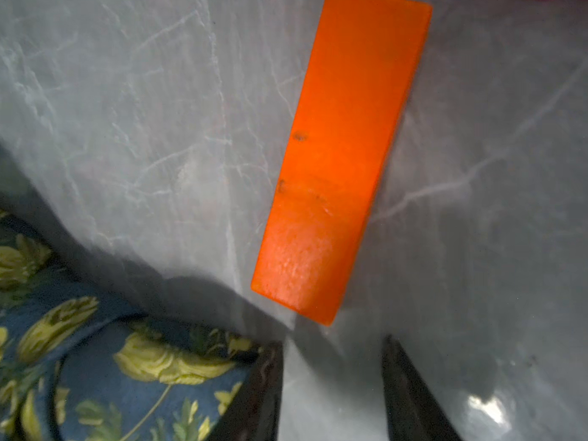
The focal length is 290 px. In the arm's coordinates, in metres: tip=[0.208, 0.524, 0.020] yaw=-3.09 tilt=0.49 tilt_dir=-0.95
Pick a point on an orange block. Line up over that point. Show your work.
Orange block: pixel (372, 28)
Spot straight below the gripper: (327, 347)
Gap right in the image ≈ 0.016 m
Gap up in the image ≈ 0.092 m
Image right, in the arm's axes = (cos(yaw), sin(yaw)) = (cos(-3.09), sin(-3.09)) = (-0.999, -0.052)
Image up, in the arm's axes = (-sin(yaw), cos(yaw)) = (0.052, -0.999)
Move = gap right * image right + gap up * image up = 0.016 * (-0.999, -0.052) + 0.092 * (0.052, -0.999) = (-0.011, -0.093) m
Goal = tip + move = (0.208, 0.524) + (-0.011, -0.093) = (0.197, 0.431) m
Distance to move = sqrt((-0.011)^2 + (-0.093)^2) = 0.094 m
Lined up to begin with (within 0.02 m)? 0.094 >= 0.02, so no
